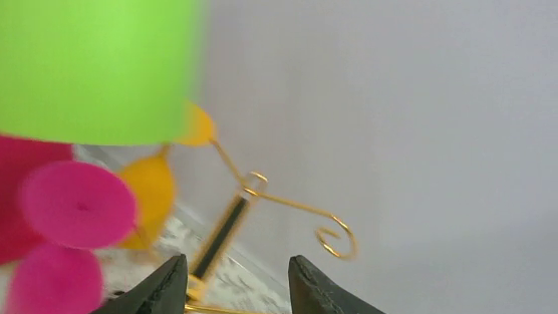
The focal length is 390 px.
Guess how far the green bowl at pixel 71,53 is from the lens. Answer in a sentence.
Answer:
The camera sees the green bowl at pixel 71,53 at a depth of 10.5 centimeters.
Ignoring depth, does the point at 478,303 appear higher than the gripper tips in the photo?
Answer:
No.
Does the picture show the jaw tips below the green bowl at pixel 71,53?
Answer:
Yes.
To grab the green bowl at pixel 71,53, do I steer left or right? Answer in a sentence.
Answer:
Aligning the TCP with the green bowl at pixel 71,53 requires a shift to the left.
